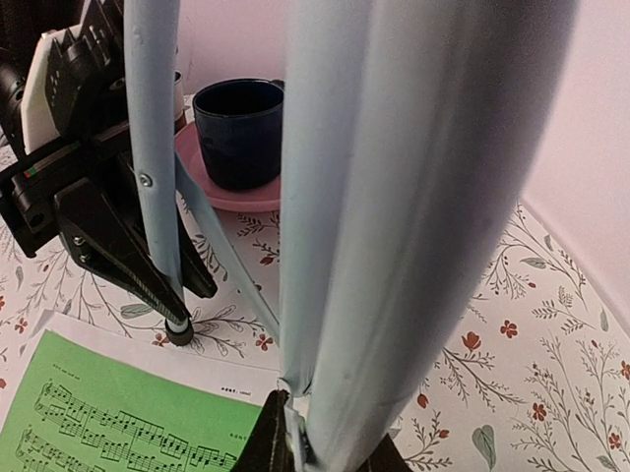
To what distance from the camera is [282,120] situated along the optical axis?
0.932ft

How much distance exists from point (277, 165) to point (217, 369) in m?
0.197

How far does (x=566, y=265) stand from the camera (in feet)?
0.944

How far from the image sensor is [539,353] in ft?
0.725

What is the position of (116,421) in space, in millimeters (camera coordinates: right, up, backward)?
(-131, -123, -170)

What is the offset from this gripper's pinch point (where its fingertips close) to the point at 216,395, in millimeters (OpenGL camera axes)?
(-66, -52, -100)

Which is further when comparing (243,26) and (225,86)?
(243,26)

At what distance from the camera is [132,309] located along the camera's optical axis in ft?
0.752

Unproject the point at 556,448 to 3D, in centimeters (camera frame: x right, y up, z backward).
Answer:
(17.6, -15.7, -16.6)

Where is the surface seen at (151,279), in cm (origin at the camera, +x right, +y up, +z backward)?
(-7.2, -2.0, -13.4)

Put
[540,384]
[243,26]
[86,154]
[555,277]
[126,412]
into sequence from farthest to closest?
1. [243,26]
2. [555,277]
3. [540,384]
4. [126,412]
5. [86,154]

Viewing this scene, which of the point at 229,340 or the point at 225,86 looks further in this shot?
the point at 225,86

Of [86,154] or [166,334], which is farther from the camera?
[166,334]

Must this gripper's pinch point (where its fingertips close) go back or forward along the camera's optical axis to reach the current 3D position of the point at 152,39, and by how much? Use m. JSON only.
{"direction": "back", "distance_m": 0.030}

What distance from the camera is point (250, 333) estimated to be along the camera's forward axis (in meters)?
0.227

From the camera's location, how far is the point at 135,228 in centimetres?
14.1

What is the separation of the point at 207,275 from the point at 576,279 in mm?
347

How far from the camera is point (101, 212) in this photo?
12.1 cm

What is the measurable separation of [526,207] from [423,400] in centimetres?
27.9

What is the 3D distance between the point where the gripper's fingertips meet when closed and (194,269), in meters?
0.089

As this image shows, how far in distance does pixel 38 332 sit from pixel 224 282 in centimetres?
17.0

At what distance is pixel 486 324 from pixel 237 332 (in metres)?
0.194

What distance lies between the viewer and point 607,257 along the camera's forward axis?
0.902 ft

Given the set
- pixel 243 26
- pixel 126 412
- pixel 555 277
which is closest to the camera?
pixel 126 412

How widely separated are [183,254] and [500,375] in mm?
230

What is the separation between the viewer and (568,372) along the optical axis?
208 mm

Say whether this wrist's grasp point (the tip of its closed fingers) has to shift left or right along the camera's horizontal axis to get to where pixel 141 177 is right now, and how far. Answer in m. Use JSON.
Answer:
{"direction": "left", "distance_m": 0.057}
